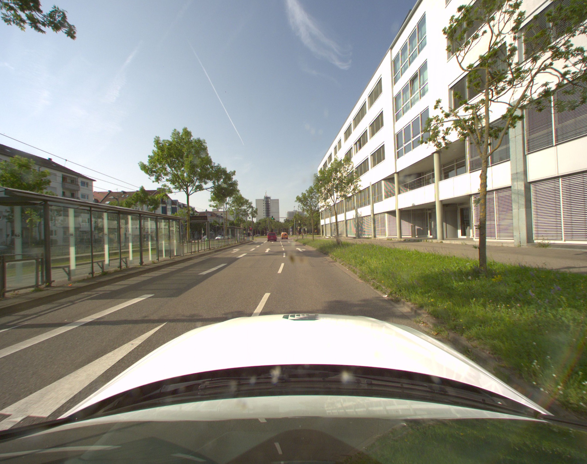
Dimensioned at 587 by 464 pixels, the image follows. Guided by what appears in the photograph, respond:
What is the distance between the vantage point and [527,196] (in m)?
10.1

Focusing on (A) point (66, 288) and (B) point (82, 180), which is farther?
(B) point (82, 180)

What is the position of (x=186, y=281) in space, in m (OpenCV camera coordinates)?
(-3.67, 1.65, 7.28)

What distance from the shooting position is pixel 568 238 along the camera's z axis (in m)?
8.94

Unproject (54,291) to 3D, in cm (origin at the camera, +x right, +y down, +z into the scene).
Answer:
(-616, 152, 555)

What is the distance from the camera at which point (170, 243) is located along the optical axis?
46.1 ft

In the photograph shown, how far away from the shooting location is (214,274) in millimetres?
8444

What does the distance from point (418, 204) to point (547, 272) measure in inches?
569

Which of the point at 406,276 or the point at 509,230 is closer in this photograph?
the point at 406,276

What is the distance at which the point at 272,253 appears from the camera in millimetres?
17271

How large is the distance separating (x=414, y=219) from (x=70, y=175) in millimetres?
63840

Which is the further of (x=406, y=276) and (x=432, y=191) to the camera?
(x=432, y=191)

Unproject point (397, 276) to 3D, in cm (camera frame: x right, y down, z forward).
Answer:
(281, 127, 619)

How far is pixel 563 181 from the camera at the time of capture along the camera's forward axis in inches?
355

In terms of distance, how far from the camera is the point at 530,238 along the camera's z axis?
33.2 ft

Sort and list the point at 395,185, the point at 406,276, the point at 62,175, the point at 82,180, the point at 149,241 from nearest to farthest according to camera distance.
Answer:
1. the point at 406,276
2. the point at 149,241
3. the point at 395,185
4. the point at 62,175
5. the point at 82,180

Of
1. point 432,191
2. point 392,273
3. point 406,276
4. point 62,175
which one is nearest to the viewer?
point 392,273

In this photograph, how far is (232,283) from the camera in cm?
697

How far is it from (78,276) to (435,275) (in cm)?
1110

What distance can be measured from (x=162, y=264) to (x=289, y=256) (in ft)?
24.9

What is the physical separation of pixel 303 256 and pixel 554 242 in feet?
39.3

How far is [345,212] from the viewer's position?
122ft

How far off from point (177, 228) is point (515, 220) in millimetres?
18517
